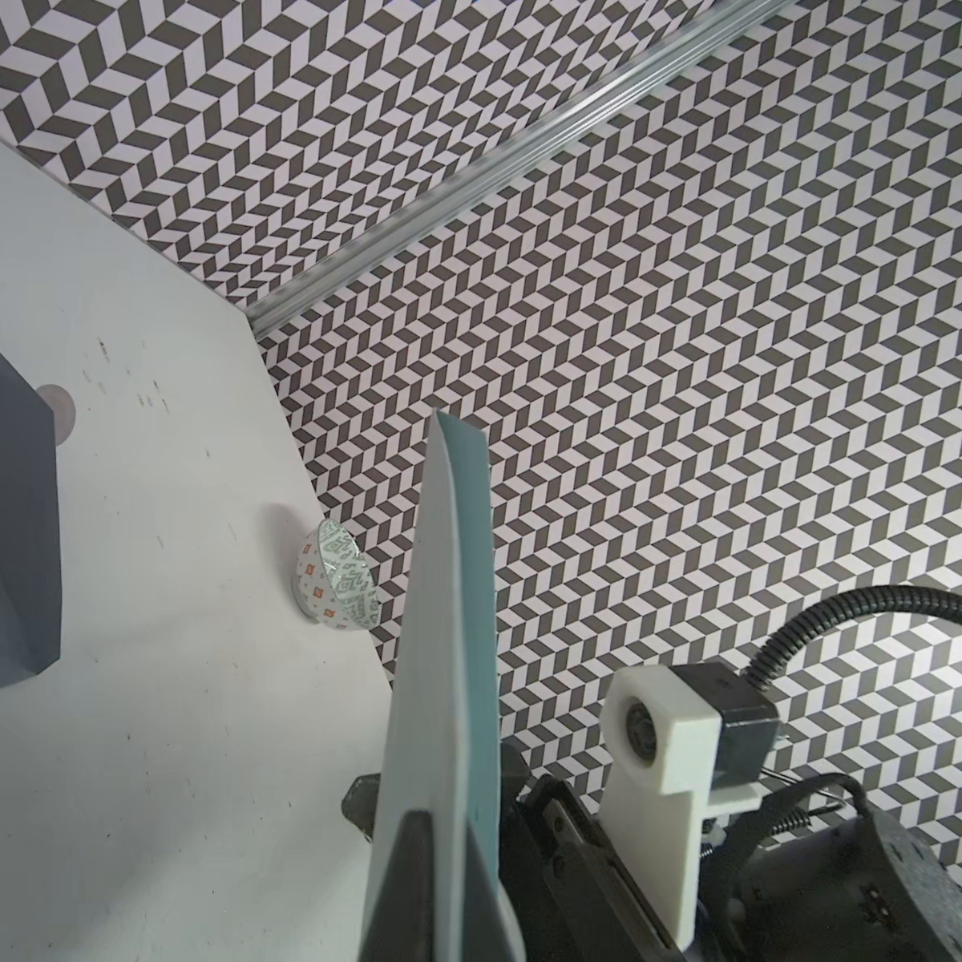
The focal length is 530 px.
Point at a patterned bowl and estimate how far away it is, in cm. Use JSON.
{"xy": [315, 589], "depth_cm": 52.5}
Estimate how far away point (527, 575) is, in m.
0.72
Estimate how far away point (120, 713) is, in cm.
31.8
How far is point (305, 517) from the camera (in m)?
0.68
